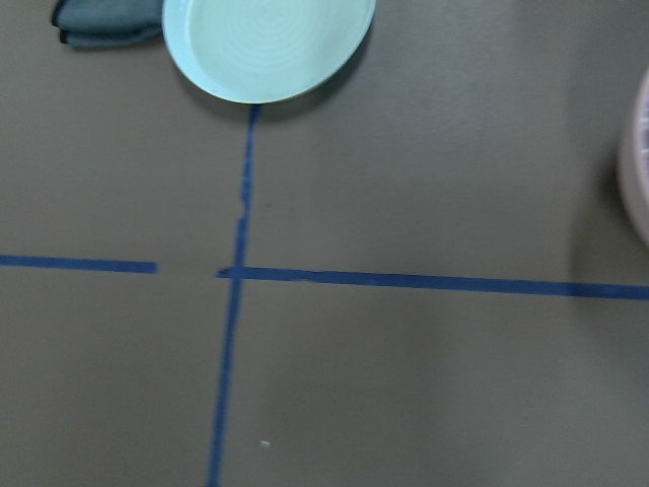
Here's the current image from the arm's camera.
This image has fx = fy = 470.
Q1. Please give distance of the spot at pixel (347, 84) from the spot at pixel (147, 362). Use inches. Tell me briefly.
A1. I get 11.3 in.

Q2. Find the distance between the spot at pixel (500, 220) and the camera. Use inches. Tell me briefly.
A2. Roughly 14.1 in from the viewpoint.

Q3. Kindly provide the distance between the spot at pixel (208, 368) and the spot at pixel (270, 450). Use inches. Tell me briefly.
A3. They're about 3.2 in apart.

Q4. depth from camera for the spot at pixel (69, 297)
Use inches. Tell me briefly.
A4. It's roughly 16.3 in from the lens.

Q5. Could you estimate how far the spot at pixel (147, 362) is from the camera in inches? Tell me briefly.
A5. Maybe 15.5 in.

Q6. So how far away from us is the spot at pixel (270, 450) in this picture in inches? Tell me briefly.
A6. Estimated at 14.4 in.

